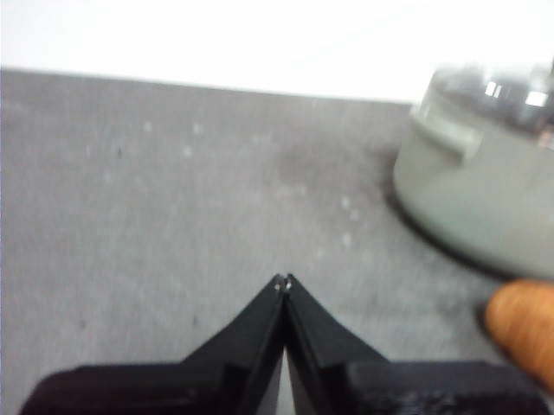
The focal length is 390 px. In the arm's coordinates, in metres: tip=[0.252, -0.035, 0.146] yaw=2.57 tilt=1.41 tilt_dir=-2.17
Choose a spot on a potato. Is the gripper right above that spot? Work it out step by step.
Potato: pixel (525, 328)
Where the gripper would land: below the picture
Gap right in the picture ≈ 0.189 m
Gap up in the picture ≈ 0.099 m
Picture right, in the arm's axes = (cos(yaw), sin(yaw)) = (cos(2.57), sin(2.57)) = (-0.841, 0.541)
Picture up, in the arm's axes = (-sin(yaw), cos(yaw)) = (-0.541, -0.841)
Move = gap right × picture right + gap up × picture up = 0.189 × (-0.841, 0.541) + 0.099 × (-0.541, -0.841) = (-0.213, 0.019) m
New position = tip + move = (0.252, -0.035) + (-0.213, 0.019) = (0.039, -0.016) m
Distance to move = √((-0.213)² + 0.019²) = 0.214 m
Lined up (within 0.02 m)? 0.214 ≥ 0.02, so no
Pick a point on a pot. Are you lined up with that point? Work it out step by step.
Pot: pixel (478, 191)
Where the gripper would land: below the picture
Gap right in the picture ≈ 0.176 m
Gap up in the picture ≈ 0.201 m
Picture right, in the arm's axes = (cos(yaw), sin(yaw)) = (cos(2.57), sin(2.57)) = (-0.841, 0.541)
Picture up, in the arm's axes = (-sin(yaw), cos(yaw)) = (-0.541, -0.841)
Move = gap right × picture right + gap up × picture up = 0.176 × (-0.841, 0.541) + 0.201 × (-0.541, -0.841) = (-0.257, -0.074) m
New position = tip + move = (0.252, -0.035) + (-0.257, -0.074) = (-0.005, -0.109) m
Distance to move = √((-0.257)² + (-0.074)²) = 0.267 m
Lined up (within 0.02 m)? 0.267 ≥ 0.02, so no
